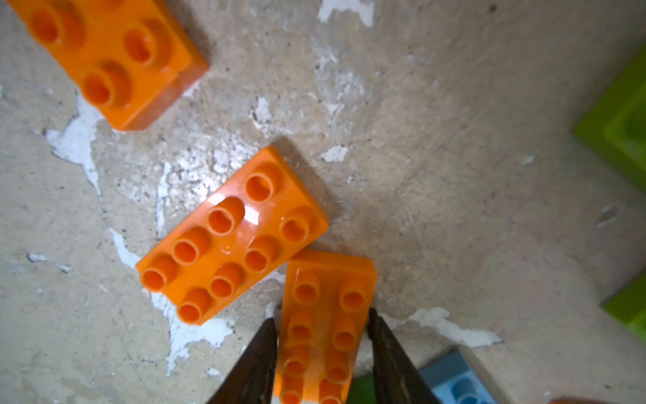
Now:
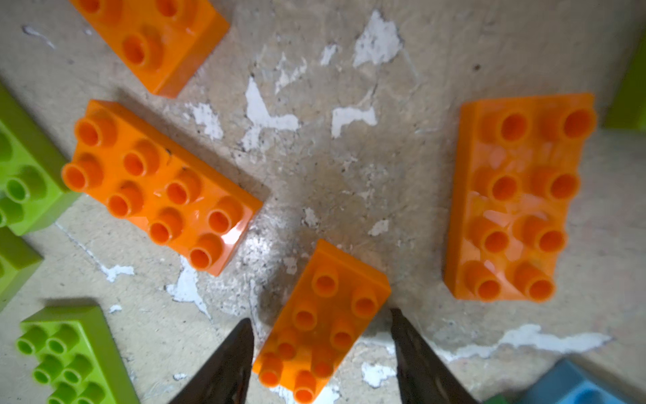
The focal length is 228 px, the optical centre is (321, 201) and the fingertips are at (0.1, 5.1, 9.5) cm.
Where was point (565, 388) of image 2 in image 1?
[448, 374]
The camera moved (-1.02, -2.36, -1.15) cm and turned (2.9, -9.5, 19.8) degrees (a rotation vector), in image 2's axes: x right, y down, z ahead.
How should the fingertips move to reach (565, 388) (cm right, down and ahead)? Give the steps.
Match in image 1: (448, 374)
Lens distortion: small
Without the rotation = (448, 374) rotated by (-2.9, 9.5, -19.8) degrees = (576, 349)
Disparity in y = 349 - 388 = -39 px
Pixels from centre = 349 - 201 = 148 px
Depth = (focal length * move down - pixels from centre * move ahead) / disparity = (228 * (-2.36) - 148 * (-1.15)) / (-39) = (-538.08 - (-170.2)) / (-39) = -367.88 / (-39) = 9.4 cm
Right of the camera: about 10.2 cm
Down from the camera: about 7.3 cm
From the fingertips = (right, down, depth) - fingertips = (10.2, 7.3, 9.4) - (0.1, 5.1, 9.5) = (10.1, 2.2, -0.1) cm
Between the fingers? no
